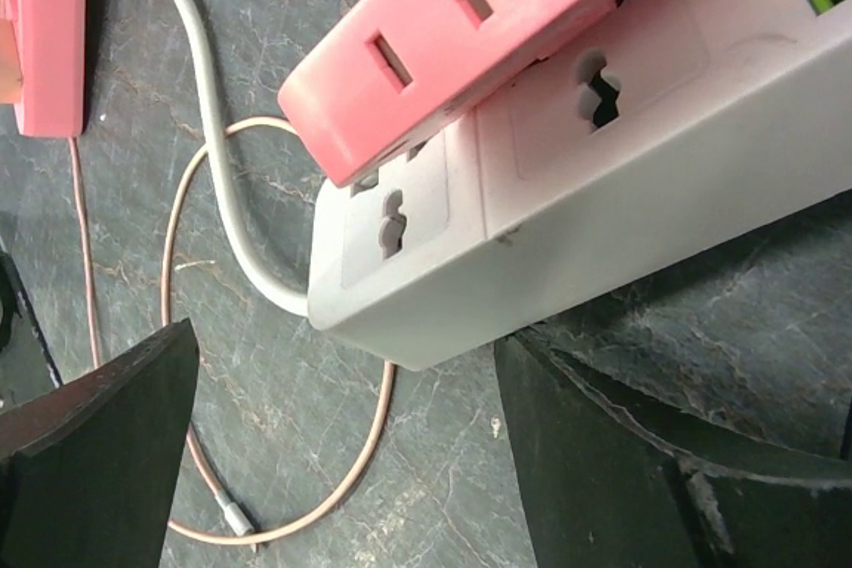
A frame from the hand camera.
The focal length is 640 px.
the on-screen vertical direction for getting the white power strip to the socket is up
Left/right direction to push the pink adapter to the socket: left.
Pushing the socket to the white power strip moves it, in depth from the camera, closer
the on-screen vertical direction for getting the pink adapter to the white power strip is down
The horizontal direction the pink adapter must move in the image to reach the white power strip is right.
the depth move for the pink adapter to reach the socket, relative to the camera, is farther
